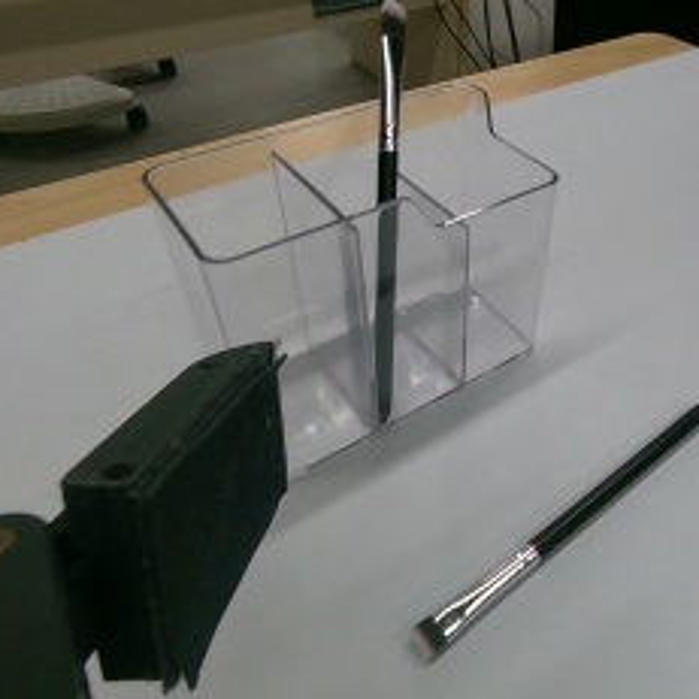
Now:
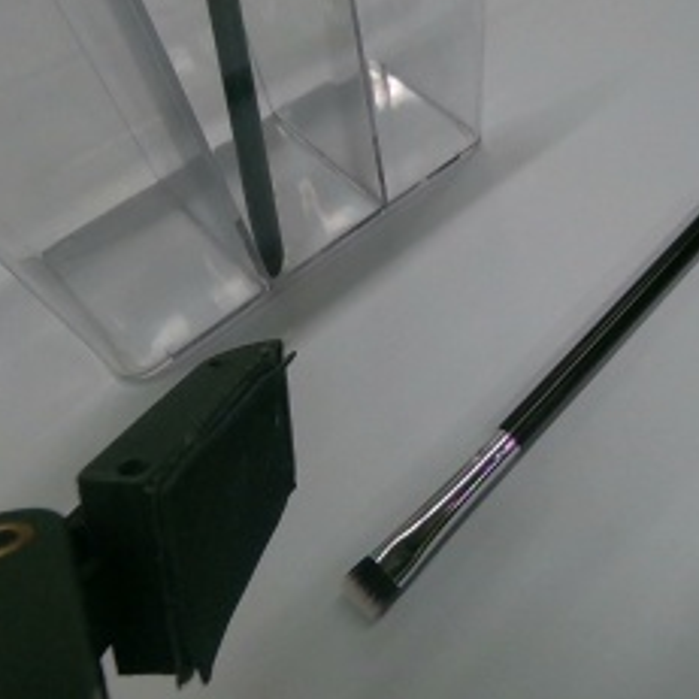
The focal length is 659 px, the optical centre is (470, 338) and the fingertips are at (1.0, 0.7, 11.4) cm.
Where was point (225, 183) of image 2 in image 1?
[365, 352]
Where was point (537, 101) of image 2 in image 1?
[576, 323]
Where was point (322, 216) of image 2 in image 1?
[417, 386]
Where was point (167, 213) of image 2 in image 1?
[312, 371]
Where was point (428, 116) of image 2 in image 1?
[497, 326]
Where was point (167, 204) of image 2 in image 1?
[313, 365]
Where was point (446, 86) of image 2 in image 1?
[513, 307]
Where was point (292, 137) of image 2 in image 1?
[405, 329]
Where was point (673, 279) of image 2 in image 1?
[661, 457]
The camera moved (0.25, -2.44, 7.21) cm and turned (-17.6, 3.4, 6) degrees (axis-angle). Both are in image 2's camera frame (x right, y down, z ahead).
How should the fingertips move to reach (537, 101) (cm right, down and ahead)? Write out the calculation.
Match in image 1: (576, 323)
Lens distortion: small, but the parallax is too slight for a reliable depth
Estimated depth ≈ 21.8 cm
Right of the camera = (x - centre x) * depth / focal length = (537 - 470) * 21.8 / 659 = 2.2 cm
Down from the camera = (y - centre y) * depth / focal length = (101 - 338) * 21.8 / 659 = -7.8 cm
Offset = (right, down, depth) - fingertips = (2.2, -7.8, 21.8) - (1.0, 0.7, 11.4) = (1.2, -8.5, 10.4) cm
Would the fingertips close on that exact spot? no
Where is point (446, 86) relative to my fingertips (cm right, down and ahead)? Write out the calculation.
Match in image 1: (513, 307)
Lens distortion: small
Corrected for the turn = (513, 307) rotated by (17.6, -3.4, -6) degrees = (460, 92)
Shift in x = 460 - 446 = 14 px
Pixels from centre = 460 - 470 = -10 px
Depth = (focal length * move right - pixels from centre * move ahead) / shift = (659 * 0.25 - (-10) * 7.21) / 14 = (164.75 - (-72.1)) / 14 = 236.85 / 14 = 16.9 cm
Right of the camera = (x - centre x) * depth / focal length = (446 - 470) * 16.9 / 659 = -0.6 cm
Down from the camera = (y - centre y) * depth / focal length = (86 - 338) * 16.9 / 659 = -6.5 cm
Offset = (right, down, depth) - fingertips = (-0.6, -6.5, 16.9) - (1.0, 0.7, 11.4) = (-1.6, -7.2, 5.5) cm
Would the fingertips close on that exact spot? no
